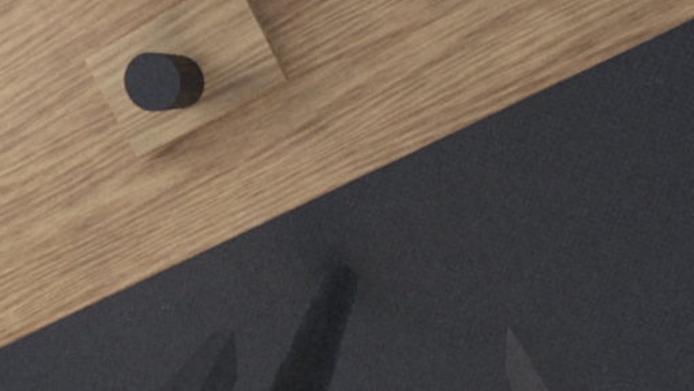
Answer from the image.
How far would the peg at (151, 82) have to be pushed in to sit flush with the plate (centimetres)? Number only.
5.5
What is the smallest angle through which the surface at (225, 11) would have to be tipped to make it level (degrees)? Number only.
0
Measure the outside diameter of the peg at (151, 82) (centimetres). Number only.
4.6
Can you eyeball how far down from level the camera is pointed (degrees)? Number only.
77
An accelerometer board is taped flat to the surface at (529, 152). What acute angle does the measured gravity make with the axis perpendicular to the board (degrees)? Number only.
0
